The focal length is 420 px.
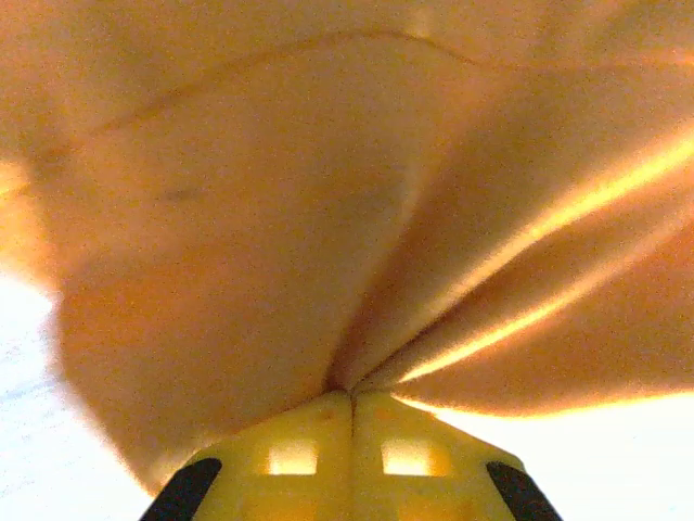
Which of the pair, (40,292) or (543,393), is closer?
(40,292)

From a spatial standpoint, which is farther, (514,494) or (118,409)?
(118,409)

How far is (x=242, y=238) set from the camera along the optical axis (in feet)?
0.317

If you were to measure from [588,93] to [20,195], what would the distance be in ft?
0.415

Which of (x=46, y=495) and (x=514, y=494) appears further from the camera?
(x=46, y=495)

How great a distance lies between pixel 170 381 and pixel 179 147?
56 mm

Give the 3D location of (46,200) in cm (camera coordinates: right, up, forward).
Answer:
(-6.2, 1.2, 8.6)

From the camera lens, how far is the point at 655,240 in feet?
0.361

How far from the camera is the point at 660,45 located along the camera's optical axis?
9.6cm

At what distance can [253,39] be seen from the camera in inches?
3.27

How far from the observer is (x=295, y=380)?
0.345 feet

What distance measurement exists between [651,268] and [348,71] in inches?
3.78

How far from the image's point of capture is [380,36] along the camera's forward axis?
8.6cm

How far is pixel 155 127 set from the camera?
0.086 m

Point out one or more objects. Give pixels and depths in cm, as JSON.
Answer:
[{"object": "orange-yellow cloth", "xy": [270, 194], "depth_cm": 9.5}]

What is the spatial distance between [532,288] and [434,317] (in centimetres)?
2.7

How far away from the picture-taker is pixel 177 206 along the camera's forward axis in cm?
9.2

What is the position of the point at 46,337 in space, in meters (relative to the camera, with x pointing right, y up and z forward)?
(-0.068, -0.018, 0.095)
